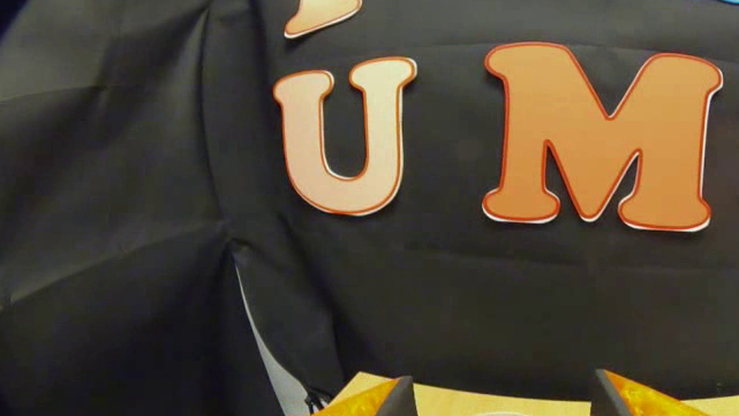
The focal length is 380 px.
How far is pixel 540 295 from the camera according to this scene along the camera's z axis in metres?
0.55

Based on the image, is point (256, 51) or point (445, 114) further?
point (256, 51)

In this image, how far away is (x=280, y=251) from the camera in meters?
0.96

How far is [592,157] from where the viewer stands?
0.46 metres

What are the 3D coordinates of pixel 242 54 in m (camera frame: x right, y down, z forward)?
(-0.366, -0.442, 0.861)

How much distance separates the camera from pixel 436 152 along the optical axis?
591 millimetres

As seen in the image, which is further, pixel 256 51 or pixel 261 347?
pixel 261 347

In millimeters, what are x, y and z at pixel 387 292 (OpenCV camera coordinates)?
(32, 191, 729)

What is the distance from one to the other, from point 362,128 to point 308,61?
21.7 centimetres

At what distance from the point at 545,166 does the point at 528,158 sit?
0.03 metres

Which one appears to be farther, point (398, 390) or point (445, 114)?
point (445, 114)

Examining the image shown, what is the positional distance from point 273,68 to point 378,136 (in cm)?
34.4

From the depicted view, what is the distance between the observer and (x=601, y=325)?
50.0 cm

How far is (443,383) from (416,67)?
728mm

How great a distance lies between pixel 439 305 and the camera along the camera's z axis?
0.66 meters

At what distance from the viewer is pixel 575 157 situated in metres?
0.47

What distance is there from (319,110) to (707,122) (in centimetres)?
68.6

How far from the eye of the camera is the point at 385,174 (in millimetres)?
656

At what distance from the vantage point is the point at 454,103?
0.56 metres

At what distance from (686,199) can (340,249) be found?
0.66m

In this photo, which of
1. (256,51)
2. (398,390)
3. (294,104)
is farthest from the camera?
(256,51)

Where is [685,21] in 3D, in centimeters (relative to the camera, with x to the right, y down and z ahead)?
(44.6, -35.7, 34.4)

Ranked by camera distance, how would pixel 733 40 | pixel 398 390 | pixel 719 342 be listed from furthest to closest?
pixel 719 342, pixel 733 40, pixel 398 390
